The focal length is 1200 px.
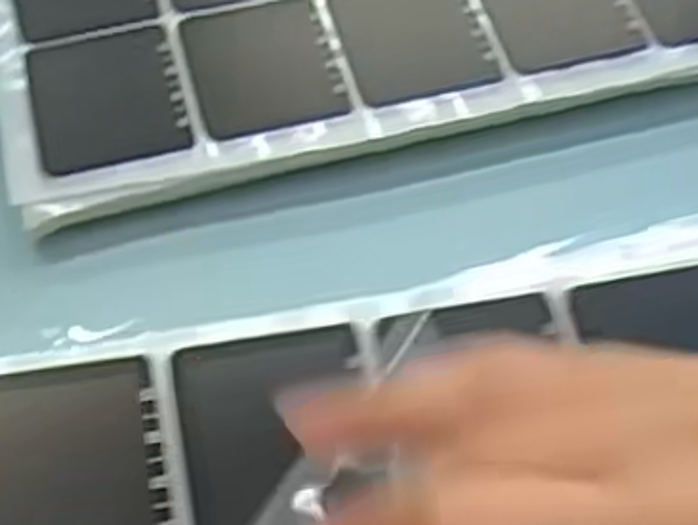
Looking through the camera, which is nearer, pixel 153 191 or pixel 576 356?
pixel 576 356

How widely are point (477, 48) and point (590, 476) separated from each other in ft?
0.746

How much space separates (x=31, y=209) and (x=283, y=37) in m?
0.104

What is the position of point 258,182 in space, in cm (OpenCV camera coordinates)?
(-3.0, -2.6, 39.3)

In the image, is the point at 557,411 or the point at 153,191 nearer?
the point at 557,411

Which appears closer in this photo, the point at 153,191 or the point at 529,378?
the point at 529,378

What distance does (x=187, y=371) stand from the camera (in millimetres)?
299

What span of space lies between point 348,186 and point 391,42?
5.4 cm

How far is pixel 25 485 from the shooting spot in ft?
1.026

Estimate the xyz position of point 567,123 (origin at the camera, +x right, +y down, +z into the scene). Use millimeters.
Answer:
(74, -47, 404)

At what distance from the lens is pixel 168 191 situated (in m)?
0.384

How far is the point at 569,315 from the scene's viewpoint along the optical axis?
31.8 cm

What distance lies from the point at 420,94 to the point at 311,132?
3.9 cm

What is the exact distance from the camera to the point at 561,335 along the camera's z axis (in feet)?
1.042

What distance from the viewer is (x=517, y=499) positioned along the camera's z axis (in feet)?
0.695

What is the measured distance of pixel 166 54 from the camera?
1.333 ft

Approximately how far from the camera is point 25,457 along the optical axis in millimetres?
315

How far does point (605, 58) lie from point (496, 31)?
3.8 cm

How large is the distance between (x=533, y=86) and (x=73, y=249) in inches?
6.33

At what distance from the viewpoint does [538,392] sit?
233mm

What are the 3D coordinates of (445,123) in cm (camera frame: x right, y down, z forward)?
(3.2, -4.6, 39.4)
